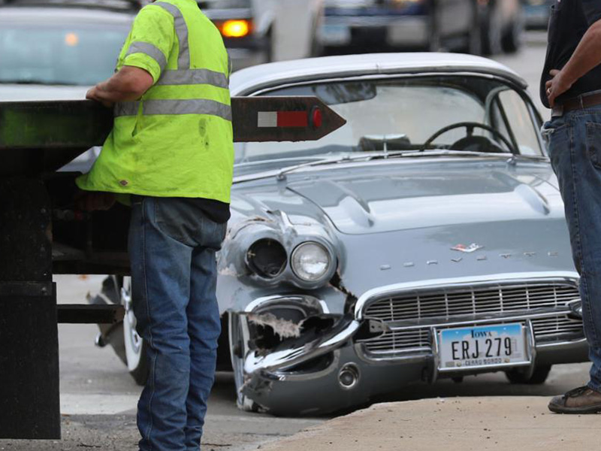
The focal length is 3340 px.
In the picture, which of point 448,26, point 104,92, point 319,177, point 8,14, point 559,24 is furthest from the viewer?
point 448,26

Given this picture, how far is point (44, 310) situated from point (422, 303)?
2.82 meters

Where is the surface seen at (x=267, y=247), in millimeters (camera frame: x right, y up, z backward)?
(-132, -87, -13157)

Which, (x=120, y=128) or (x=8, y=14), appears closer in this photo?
(x=120, y=128)

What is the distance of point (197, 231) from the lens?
32.9 ft

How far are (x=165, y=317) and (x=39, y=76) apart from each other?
1217cm

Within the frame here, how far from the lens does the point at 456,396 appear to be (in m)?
14.3

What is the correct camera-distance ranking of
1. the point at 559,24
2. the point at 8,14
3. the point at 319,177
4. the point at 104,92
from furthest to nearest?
the point at 8,14 → the point at 319,177 → the point at 559,24 → the point at 104,92

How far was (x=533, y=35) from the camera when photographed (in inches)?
2464

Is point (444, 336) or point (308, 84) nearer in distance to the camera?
point (444, 336)

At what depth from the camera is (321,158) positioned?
15344mm

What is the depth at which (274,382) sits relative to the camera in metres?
12.9

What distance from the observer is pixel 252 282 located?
13102mm

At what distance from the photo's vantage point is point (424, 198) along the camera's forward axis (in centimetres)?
1401

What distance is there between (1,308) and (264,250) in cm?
279

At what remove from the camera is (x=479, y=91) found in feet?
51.9

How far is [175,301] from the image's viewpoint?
9.99 m

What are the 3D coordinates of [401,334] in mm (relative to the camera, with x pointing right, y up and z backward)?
(393, -425, -12960)

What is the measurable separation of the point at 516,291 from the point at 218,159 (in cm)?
327

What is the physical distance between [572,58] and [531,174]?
12.2ft

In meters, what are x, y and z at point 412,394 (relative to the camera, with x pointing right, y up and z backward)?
(0.49, -0.74, -14.65)

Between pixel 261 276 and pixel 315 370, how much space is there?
450mm
